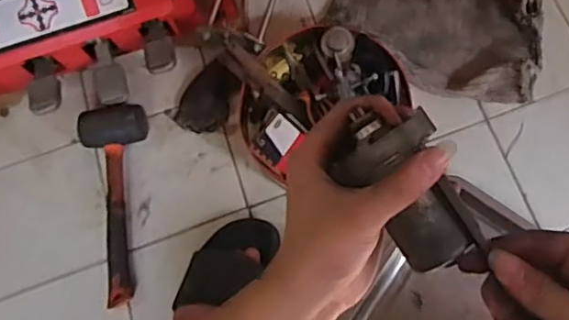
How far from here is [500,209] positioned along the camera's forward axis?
0.81m

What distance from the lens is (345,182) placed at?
1.213ft

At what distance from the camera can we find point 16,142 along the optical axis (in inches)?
40.38

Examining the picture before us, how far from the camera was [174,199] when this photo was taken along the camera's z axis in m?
0.97

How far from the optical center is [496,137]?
0.91 metres

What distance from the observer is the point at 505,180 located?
2.929ft

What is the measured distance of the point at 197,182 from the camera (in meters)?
0.97

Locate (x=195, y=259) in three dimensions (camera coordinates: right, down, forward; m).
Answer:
(-0.118, 0.135, 0.910)

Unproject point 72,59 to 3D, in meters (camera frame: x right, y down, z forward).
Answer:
(-0.336, -0.169, 1.029)

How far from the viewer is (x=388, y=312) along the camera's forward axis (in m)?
0.88

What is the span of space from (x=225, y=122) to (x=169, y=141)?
91 millimetres

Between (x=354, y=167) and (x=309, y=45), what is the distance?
631mm

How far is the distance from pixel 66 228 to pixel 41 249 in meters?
0.04

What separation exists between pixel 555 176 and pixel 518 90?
0.14 m

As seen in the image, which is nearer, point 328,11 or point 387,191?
point 387,191

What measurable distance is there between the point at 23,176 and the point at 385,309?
585 mm

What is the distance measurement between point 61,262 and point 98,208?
0.09 m

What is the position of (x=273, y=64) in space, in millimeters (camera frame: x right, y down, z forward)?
(-13, -158, 991)

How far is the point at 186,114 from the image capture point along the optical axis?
0.99 metres
